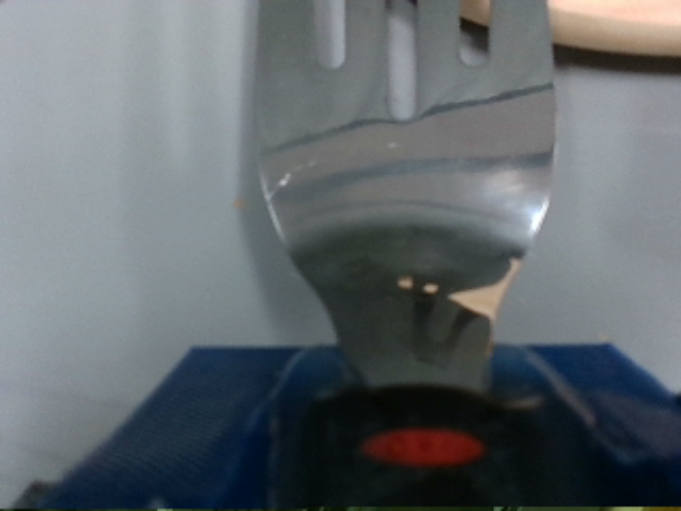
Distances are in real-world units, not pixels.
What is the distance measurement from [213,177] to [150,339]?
0.034m

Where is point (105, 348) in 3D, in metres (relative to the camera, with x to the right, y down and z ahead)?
(-0.044, 0.017, 0.117)

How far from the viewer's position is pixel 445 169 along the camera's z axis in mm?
100

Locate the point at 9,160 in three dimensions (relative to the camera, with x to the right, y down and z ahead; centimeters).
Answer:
(-6.9, -1.9, 13.3)

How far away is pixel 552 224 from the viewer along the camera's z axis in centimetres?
11.8

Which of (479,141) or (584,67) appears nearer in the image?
(479,141)

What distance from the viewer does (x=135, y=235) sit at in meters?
0.125

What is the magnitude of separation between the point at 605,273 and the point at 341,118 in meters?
0.053

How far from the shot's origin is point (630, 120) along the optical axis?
124 mm

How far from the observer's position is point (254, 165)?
0.423 ft

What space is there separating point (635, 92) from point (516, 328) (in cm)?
5.3

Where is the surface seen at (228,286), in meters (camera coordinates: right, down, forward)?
(-0.023, 0.006, 0.119)

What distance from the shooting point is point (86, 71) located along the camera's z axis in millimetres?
141

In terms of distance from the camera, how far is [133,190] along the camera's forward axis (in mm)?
129

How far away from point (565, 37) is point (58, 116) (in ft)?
0.335

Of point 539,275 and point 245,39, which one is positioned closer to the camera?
point 539,275

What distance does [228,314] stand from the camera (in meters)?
0.117

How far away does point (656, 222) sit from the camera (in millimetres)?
116

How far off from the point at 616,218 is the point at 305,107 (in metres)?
0.059

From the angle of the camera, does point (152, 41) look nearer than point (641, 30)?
No

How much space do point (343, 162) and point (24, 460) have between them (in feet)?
0.245
